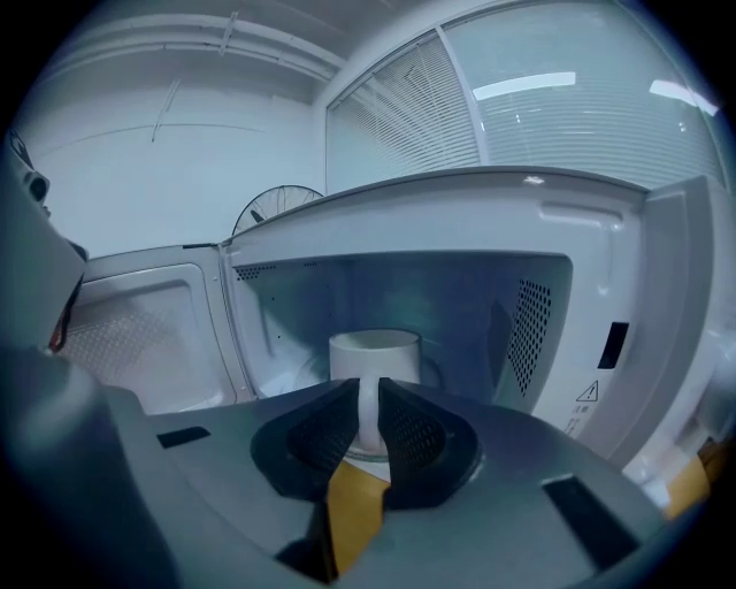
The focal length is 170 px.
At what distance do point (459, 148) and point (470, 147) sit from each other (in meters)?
0.05

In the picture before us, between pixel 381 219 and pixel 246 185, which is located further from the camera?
pixel 246 185

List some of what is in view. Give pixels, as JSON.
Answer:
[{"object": "white cup", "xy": [375, 350]}, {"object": "glass turntable", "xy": [301, 369]}]

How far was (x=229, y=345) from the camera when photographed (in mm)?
182

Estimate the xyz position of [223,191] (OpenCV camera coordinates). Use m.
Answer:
(-1.043, -0.733, 0.921)

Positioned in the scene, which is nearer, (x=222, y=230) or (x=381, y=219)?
(x=381, y=219)

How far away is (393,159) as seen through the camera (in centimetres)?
76.6

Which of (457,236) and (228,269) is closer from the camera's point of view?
(457,236)

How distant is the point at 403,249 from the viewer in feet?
0.26

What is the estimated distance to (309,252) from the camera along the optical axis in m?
0.11

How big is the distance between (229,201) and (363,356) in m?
1.48

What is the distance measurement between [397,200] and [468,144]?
0.80 metres

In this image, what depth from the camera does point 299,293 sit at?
28.4 cm

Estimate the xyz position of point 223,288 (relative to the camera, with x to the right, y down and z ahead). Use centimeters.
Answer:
(-17.7, -0.7, 17.5)

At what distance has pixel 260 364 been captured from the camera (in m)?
0.22

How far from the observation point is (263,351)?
22.3 cm

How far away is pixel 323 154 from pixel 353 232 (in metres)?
1.57

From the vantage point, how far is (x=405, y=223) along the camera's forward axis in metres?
0.07
